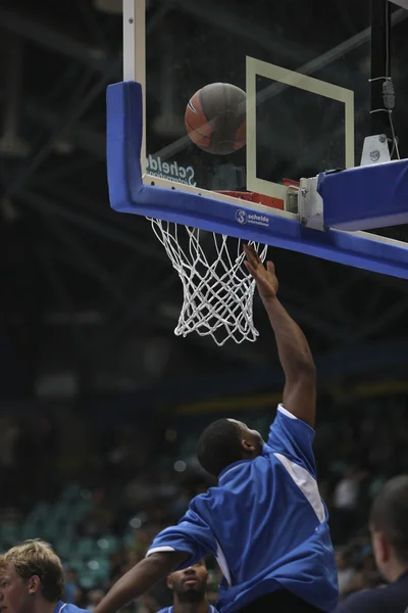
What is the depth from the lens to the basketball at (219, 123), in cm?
857.0
